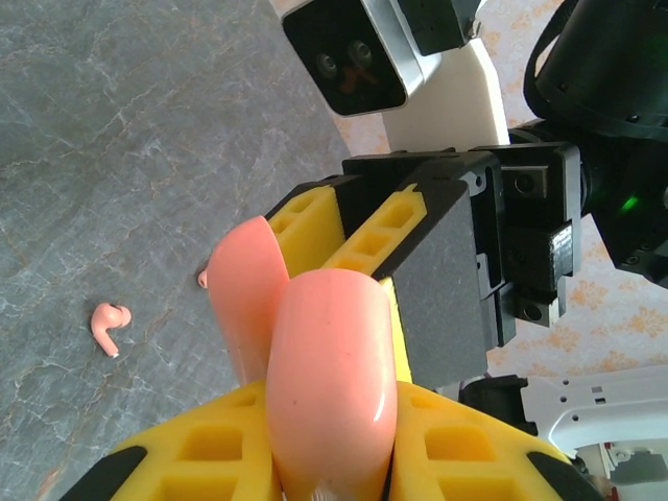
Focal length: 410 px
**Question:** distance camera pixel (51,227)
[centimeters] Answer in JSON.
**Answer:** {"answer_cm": 24.4}

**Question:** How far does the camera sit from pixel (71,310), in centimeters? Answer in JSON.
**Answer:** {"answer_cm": 23.8}

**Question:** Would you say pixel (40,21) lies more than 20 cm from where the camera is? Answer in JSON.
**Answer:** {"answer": true}

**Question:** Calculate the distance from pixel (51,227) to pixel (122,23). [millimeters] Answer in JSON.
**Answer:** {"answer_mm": 204}

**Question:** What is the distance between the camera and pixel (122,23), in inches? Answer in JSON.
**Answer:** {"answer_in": 13.5}

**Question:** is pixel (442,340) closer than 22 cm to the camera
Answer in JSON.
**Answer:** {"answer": true}

